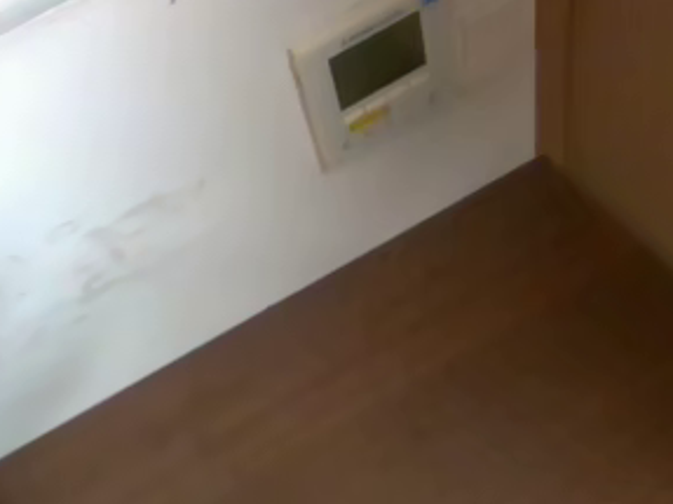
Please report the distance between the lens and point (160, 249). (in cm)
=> 62.5 cm.
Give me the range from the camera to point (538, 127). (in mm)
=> 762 mm.
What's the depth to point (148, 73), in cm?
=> 51.3 cm.
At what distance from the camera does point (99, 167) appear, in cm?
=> 54.4 cm.
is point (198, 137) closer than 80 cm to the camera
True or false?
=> True.
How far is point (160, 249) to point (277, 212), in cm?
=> 10.7 cm.
